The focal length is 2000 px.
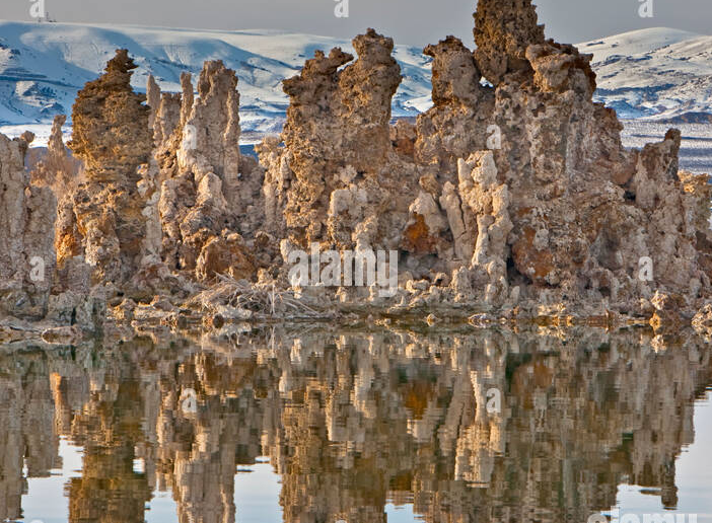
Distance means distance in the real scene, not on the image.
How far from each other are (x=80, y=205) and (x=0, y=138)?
614cm

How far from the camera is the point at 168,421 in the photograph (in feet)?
65.0

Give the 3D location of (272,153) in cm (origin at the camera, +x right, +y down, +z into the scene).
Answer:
(-168, -217, 4016)

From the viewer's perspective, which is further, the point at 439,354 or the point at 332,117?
the point at 332,117

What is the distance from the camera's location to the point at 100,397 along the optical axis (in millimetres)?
22011

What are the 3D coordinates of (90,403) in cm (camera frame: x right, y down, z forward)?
(-285, 153, 2142)

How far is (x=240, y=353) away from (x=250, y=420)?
26.2 feet

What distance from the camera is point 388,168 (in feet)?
124

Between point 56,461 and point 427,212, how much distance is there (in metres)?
19.9

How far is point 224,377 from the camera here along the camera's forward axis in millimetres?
24366

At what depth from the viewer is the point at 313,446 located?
712 inches

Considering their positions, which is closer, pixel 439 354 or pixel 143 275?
pixel 439 354

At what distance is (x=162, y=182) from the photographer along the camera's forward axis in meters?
39.3

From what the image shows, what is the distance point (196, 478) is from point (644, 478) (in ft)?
12.1

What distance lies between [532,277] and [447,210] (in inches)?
81.1

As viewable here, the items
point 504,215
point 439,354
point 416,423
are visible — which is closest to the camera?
point 416,423

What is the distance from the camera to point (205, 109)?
130ft

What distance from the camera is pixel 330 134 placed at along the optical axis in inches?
1488

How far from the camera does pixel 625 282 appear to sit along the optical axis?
119 ft

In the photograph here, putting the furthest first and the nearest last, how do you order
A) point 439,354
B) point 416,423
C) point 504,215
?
1. point 504,215
2. point 439,354
3. point 416,423

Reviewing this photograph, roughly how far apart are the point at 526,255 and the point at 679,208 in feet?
10.2

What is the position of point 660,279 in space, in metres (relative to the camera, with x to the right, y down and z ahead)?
(5.56, 0.32, 36.54)

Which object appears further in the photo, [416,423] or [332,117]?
[332,117]
